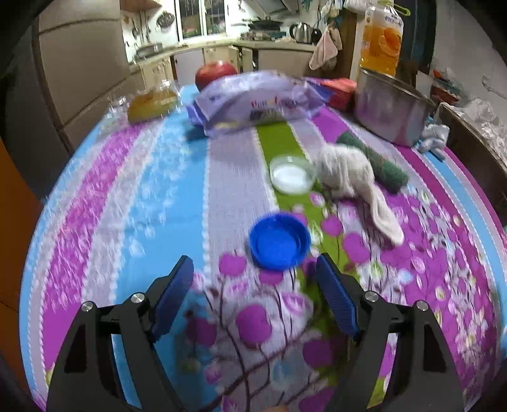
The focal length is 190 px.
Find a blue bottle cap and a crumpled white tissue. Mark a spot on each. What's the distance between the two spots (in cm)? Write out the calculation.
Blue bottle cap: pixel (279, 241), depth ≈ 13.0 cm
Crumpled white tissue: pixel (352, 181), depth ≈ 13.9 cm
Difference in the image plane ≈ 7.4 cm
Depth difference = 13.9 − 13.0 = 0.9 cm
Distance = √(difference in the image plane² + depth difference²) = √(7.4² + 0.9²) = 7.5 cm
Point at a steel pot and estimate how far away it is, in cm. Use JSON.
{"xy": [390, 108], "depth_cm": 19.4}
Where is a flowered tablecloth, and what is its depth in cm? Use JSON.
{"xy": [158, 203], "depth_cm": 15.8}
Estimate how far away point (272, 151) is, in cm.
20.0
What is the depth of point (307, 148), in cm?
20.4
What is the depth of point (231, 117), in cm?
20.7
